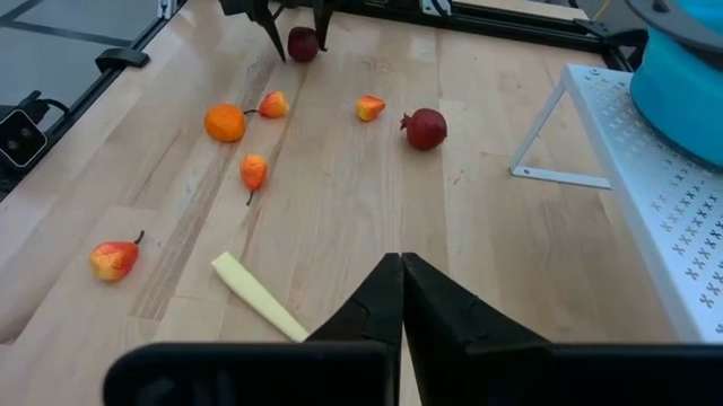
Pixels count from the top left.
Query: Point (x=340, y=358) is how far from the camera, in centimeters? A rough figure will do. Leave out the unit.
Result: 3
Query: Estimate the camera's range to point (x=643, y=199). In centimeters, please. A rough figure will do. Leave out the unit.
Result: 24
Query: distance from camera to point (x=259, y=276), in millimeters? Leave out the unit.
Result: 321
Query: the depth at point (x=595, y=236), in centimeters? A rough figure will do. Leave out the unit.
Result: 39
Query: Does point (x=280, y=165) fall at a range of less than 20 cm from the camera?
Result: no
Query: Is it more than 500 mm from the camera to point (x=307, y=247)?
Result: no
